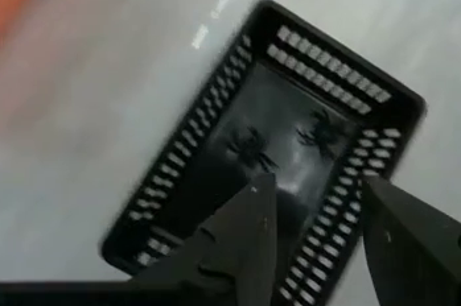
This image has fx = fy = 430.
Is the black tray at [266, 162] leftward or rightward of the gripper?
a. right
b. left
b.

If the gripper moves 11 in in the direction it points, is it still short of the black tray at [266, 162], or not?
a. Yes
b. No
b.

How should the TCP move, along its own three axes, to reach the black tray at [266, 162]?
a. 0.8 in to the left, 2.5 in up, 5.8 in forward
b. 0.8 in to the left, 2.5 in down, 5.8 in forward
b.

